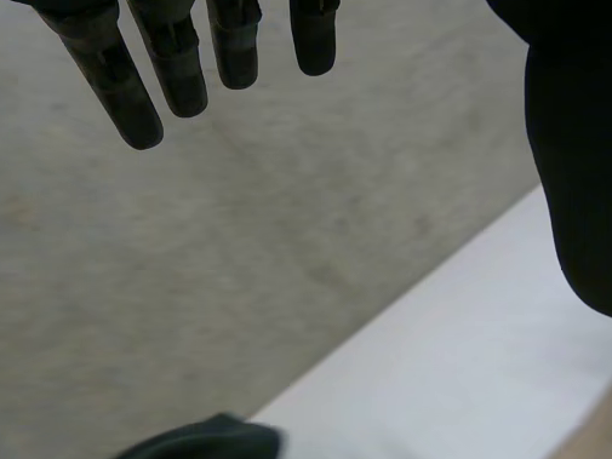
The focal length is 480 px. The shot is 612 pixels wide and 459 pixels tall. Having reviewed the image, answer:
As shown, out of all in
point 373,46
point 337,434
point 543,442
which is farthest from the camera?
point 373,46

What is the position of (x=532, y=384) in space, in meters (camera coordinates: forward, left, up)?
(0.360, -0.179, -0.123)

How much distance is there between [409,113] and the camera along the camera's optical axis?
0.765 m

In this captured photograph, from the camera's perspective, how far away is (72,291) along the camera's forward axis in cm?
62.4

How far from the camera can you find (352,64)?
0.744 meters

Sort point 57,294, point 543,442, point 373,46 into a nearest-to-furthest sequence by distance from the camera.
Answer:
point 543,442, point 57,294, point 373,46

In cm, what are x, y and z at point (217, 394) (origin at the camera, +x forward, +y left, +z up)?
(66.2, 12.4, -23.2)

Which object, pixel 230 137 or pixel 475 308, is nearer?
pixel 475 308

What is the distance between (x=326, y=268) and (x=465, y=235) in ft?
0.815

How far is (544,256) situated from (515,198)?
0.285 meters

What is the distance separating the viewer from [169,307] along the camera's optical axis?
65.3 centimetres

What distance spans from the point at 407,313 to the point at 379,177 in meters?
0.218

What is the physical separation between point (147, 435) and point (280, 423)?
0.190 meters

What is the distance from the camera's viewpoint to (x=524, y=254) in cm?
58.8

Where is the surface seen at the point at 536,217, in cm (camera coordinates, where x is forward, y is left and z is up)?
(68.2, -33.8, 1.8)

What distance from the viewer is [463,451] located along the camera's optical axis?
340 millimetres

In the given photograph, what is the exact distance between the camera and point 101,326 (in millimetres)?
630

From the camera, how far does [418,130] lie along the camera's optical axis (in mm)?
768

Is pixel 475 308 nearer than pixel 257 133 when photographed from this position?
Yes

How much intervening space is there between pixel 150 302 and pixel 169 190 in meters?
0.153

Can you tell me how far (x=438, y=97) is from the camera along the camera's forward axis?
780 mm
